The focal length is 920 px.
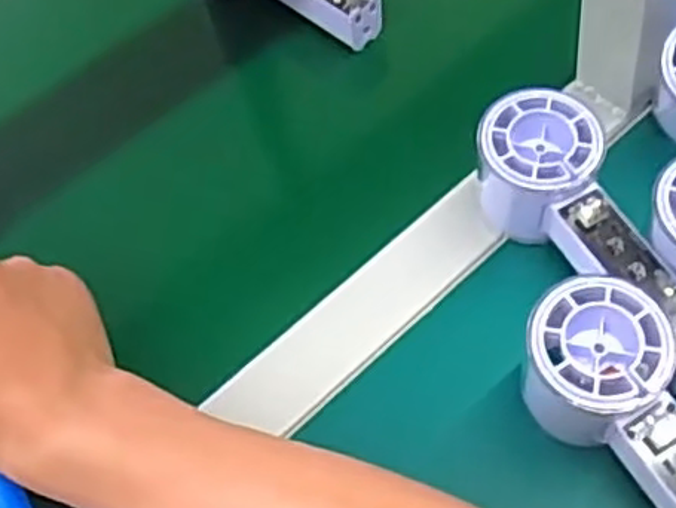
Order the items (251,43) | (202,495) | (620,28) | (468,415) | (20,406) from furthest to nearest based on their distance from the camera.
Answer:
(251,43)
(620,28)
(468,415)
(20,406)
(202,495)

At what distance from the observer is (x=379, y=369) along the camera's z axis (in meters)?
0.43

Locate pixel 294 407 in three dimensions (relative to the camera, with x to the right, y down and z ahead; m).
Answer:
(-0.019, 0.070, 0.425)

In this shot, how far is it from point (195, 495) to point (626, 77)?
0.31 meters

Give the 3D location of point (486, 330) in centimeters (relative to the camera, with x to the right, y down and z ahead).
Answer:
(7.0, 3.6, 43.3)

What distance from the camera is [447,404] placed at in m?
0.42

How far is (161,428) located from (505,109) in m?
0.21

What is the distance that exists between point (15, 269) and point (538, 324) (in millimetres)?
227

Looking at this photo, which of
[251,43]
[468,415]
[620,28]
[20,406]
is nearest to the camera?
[20,406]

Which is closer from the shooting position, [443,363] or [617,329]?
[617,329]

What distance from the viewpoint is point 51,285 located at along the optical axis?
41.6 cm

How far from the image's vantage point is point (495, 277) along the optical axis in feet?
1.48

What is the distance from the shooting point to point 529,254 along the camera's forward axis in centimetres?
45.0

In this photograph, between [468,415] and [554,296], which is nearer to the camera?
[554,296]

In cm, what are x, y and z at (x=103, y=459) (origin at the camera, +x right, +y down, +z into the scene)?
(-8.3, 7.4, 34.1)

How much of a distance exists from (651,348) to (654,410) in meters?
0.02

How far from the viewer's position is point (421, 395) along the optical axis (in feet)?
1.39

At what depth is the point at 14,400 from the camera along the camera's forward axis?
1.218 ft

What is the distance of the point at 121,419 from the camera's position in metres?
0.35

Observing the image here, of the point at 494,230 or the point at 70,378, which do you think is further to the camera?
the point at 494,230

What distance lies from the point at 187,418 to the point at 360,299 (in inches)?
5.21

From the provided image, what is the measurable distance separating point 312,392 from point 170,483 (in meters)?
0.12

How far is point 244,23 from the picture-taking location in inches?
25.31
